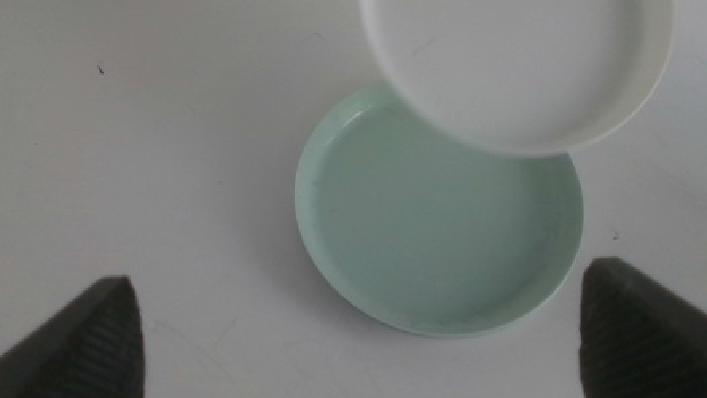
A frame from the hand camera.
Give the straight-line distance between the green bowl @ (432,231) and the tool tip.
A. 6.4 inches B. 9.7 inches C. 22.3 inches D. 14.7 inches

D.

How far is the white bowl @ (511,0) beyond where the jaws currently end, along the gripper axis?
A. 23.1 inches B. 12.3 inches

B.

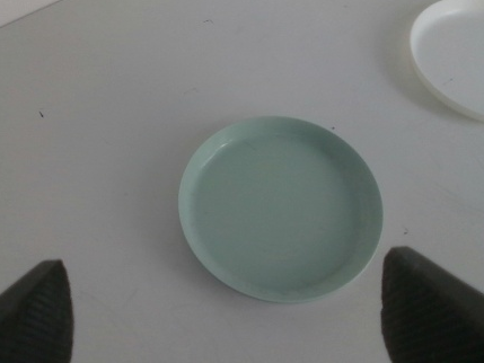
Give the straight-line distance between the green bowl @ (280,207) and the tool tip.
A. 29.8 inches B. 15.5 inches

B.

